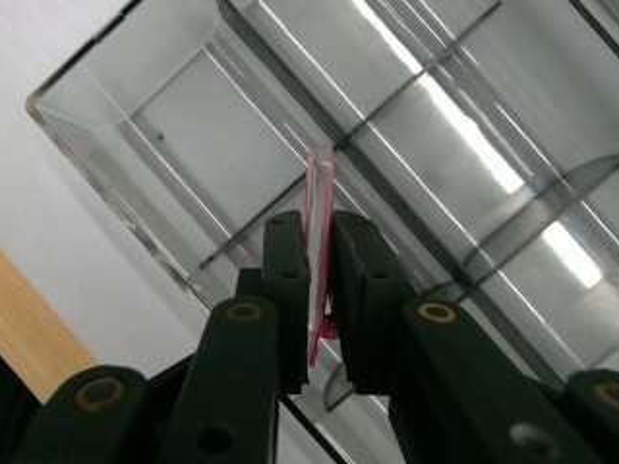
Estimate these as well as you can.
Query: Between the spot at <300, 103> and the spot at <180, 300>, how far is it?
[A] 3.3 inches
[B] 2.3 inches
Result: [A]
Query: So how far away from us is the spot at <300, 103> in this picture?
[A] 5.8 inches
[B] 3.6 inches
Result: [A]
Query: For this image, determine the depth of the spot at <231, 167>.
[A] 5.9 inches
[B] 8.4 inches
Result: [A]
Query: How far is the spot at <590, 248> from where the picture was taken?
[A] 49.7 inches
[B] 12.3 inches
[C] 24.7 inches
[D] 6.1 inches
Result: [D]
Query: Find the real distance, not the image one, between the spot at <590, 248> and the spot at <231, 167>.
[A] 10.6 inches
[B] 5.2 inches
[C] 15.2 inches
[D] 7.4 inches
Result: [B]
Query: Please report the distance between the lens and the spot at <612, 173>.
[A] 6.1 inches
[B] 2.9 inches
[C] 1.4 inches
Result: [A]
